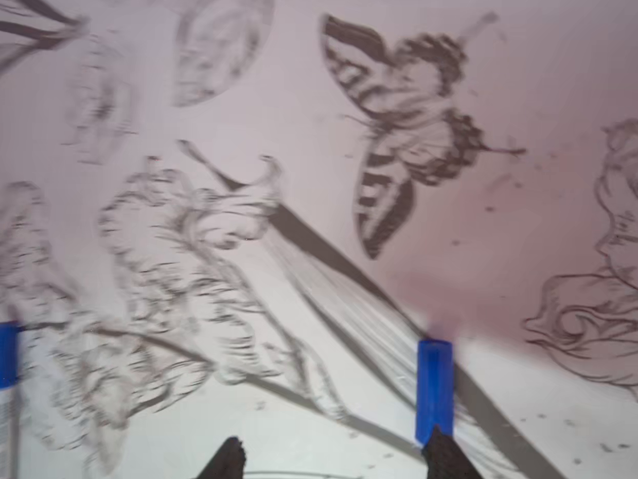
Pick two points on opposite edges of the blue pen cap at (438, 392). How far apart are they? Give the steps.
True span ≈ 1.4 cm
Opposite edges: (416, 392), (454, 393)
Apparent span = √((454 - 416)² + (393 - 392)²) = 38 px
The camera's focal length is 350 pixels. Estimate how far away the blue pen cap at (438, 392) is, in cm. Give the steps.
Depth = focal length · true span / apparent span = 350 · 1.4 / 38 = 12.9 cm
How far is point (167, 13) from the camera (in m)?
0.173
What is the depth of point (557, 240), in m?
0.124
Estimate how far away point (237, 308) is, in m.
0.163
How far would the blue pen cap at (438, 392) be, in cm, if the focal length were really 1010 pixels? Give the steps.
Depth = focal length · true span / apparent span = 1010 · 1.4 / 38 = 37.2 cm
